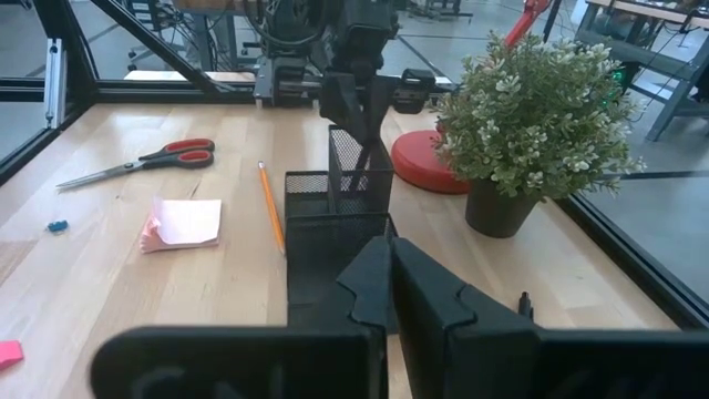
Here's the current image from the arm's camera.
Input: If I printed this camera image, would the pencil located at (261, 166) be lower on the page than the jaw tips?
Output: no
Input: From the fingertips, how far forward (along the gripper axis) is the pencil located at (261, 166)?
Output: roughly 39 centimetres
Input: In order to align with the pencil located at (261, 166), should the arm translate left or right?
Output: left
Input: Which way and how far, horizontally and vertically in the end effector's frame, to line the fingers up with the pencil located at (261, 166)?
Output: 14 centimetres left, 8 centimetres down
